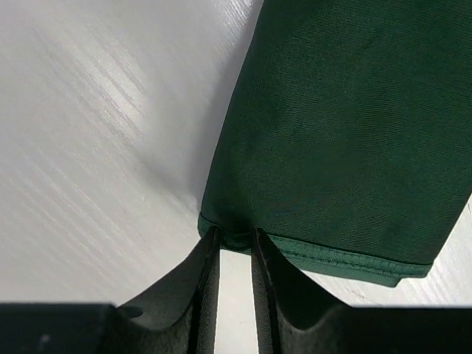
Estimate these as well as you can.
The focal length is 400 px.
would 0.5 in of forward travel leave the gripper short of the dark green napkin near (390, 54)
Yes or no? yes
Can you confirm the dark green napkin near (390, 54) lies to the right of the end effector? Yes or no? yes
